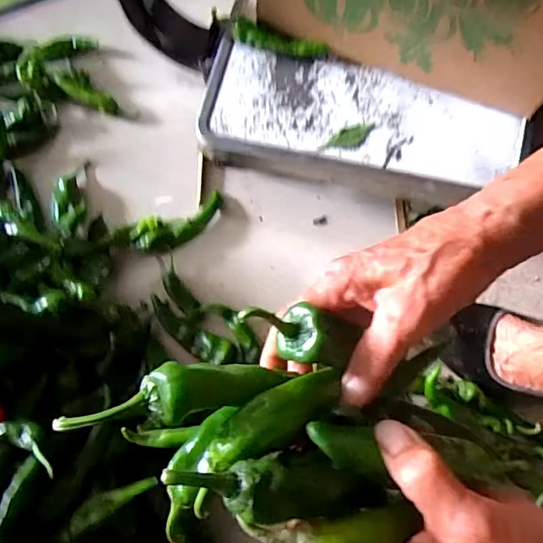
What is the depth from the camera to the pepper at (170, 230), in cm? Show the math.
Edge pixels: (130, 239), (223, 202)
Real size parallel to the image plane ~ 12.0 cm
Size in pixels = sqrt((223 - 130)**2 + (239 - 202)**2) = 100 px
Focal length ~ 480 px
Distance = focal length * real size / size in pixels = 480 * 12.0 / 100 = 57.6 cm
